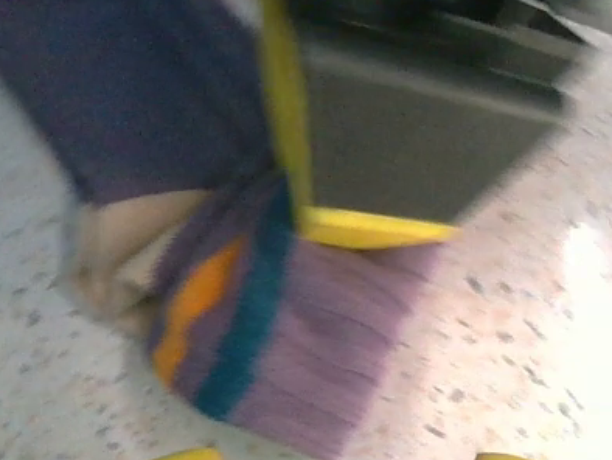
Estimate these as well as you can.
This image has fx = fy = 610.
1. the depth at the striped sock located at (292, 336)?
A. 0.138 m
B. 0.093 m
A. 0.138 m
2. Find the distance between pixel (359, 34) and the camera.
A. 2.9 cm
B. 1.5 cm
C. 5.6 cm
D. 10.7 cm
D. 10.7 cm
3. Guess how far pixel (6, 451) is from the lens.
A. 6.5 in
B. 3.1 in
A. 6.5 in
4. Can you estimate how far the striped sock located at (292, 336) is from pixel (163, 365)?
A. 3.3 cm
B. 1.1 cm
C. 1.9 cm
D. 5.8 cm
A. 3.3 cm
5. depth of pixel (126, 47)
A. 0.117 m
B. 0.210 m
B. 0.210 m
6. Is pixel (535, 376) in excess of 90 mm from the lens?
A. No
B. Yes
B. Yes
